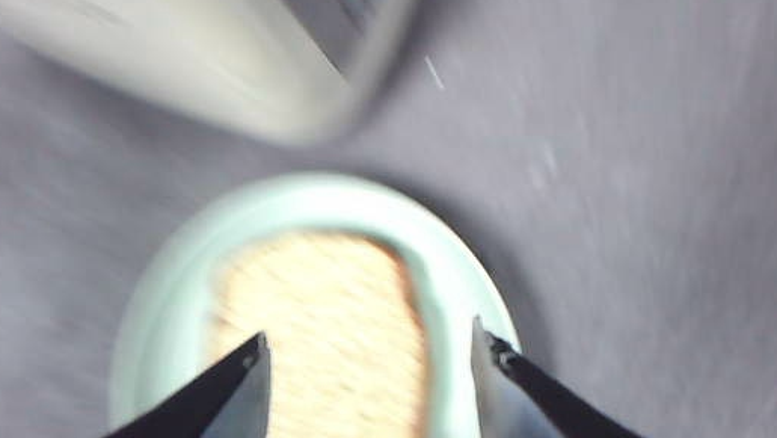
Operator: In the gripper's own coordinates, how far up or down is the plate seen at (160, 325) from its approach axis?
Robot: Go 10.6 centimetres down.
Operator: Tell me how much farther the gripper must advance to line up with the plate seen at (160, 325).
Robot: 20.2 centimetres or so.
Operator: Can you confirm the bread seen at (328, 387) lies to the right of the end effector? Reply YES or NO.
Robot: NO
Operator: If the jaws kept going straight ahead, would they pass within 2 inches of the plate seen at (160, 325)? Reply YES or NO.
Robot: NO
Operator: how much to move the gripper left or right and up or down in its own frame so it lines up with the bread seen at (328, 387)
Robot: It's 2.3 centimetres left and 11.5 centimetres down.
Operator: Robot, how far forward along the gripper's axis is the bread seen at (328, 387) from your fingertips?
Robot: It's 16.2 centimetres.
